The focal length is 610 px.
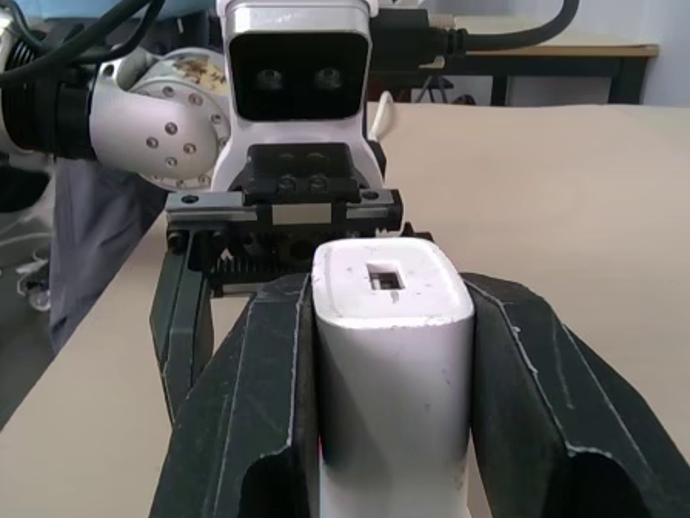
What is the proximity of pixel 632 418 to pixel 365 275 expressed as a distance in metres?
0.041

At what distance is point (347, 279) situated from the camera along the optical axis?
90 mm

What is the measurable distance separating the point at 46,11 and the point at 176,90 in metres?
0.710

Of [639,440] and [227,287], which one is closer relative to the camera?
[639,440]

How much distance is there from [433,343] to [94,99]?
240 mm

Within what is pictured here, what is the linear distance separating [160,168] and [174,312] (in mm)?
145

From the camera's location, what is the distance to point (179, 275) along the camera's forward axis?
17.4 cm

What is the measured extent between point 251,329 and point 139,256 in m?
0.237

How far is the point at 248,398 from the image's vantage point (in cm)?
6.3

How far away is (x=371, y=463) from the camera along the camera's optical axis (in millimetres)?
87

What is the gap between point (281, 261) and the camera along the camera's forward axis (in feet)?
0.641

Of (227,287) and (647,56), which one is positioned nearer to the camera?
(227,287)

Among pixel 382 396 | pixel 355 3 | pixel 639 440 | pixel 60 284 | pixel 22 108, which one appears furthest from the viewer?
pixel 60 284

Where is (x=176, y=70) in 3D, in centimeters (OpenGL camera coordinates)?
(-7.9, 8.9, -28.0)

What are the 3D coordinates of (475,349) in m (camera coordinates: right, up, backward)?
(0.018, -0.012, -0.085)

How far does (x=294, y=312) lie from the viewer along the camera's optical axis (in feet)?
0.259

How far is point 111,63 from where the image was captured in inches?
10.50

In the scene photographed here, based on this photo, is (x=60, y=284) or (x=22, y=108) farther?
(x=60, y=284)

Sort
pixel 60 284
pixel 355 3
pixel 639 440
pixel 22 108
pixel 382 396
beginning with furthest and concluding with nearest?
pixel 60 284, pixel 22 108, pixel 355 3, pixel 382 396, pixel 639 440

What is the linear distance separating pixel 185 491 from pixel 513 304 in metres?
0.046

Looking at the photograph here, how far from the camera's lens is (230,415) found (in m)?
0.062

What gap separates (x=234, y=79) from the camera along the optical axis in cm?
17.9

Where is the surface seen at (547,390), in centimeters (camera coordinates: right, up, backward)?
(2.1, -1.4, -6.5)
